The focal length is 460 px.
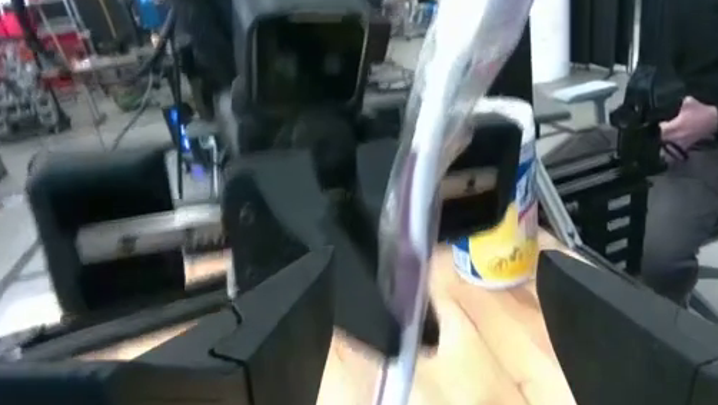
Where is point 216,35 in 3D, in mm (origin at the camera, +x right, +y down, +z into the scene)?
(-66, -78, 219)

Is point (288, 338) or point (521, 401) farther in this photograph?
point (521, 401)

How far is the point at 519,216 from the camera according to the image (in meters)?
0.573

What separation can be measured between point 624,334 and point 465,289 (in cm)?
64.5

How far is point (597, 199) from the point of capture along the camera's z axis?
0.827 meters

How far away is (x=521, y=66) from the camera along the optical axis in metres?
0.626

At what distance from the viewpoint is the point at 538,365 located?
1.720 ft

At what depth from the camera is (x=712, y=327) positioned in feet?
0.210

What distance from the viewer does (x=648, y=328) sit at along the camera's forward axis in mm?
65

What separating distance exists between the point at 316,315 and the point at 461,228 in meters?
0.148

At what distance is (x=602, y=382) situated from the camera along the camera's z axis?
77 millimetres

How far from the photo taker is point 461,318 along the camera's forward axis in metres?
0.632

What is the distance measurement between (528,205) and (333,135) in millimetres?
445

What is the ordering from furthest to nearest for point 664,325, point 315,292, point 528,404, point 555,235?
point 555,235 → point 528,404 → point 315,292 → point 664,325

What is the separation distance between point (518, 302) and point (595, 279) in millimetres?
595

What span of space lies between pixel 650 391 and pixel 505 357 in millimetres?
528

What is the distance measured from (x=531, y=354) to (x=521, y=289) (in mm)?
123

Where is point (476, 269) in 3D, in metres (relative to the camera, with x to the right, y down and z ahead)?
(0.161, 0.091, 0.623)

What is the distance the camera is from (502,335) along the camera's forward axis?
23.02 inches

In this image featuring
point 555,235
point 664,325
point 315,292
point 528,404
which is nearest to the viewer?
point 664,325

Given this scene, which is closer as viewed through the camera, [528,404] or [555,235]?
[528,404]

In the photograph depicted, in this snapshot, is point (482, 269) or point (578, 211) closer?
point (482, 269)

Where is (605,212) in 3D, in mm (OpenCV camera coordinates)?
(468, 19, 841)
